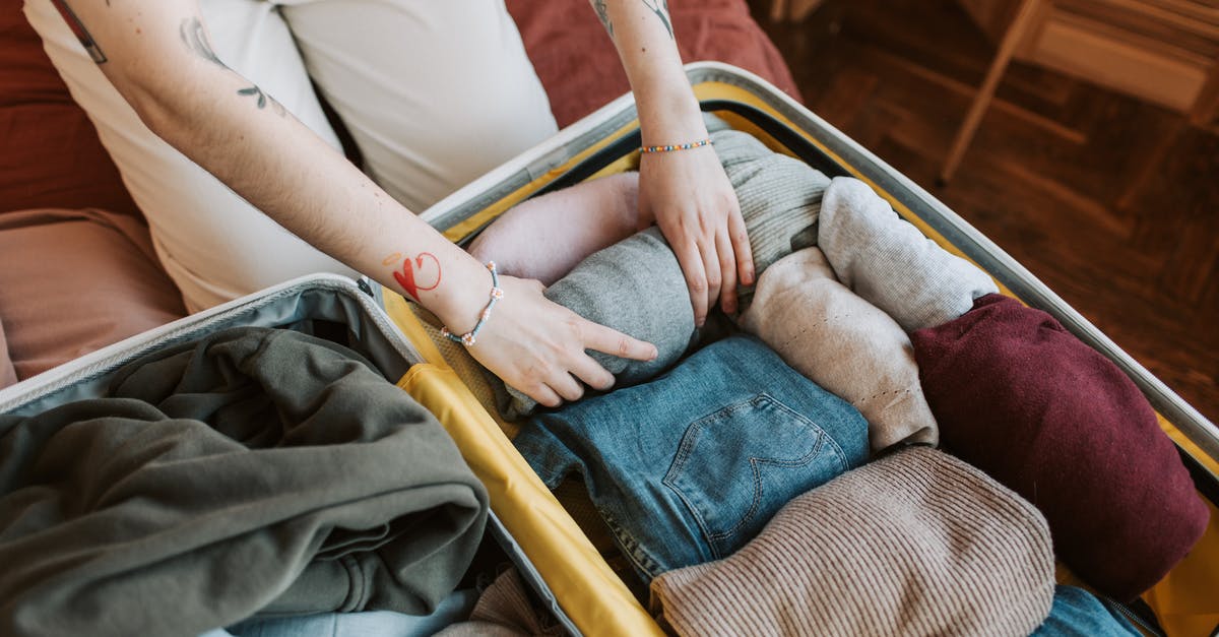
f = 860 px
Q: I'd like the distance from the camera to the rolled tan knit garment at x=841, y=345. Measure in mm. A rough figure will do.
A: 688 millimeters
Q: Which is at less depth: the spot at pixel x=457, y=535 or the light gray rolled garment at x=654, y=270?
A: The spot at pixel x=457, y=535
Q: Tell me the distance between the light gray rolled garment at x=654, y=270 and the spot at pixel x=648, y=351. Measure in mm. A rough figure will do.
A: 72 millimeters
Q: Give me the direct distance from the beaded bracelet at x=482, y=316 to the rolled tan knit garment at x=841, y=345. Measure in mm. A rough figure will do.
A: 289 millimeters
Q: Tell me how far into the scene the beaded bracelet at x=482, y=316 sits, measured from the camera. Measure in mm. A rough figure will do.
A: 697 millimeters
Q: What's the distance to the spot at pixel x=11, y=403 from the camera position (mm)? A rough figure will do.
A: 601 millimeters
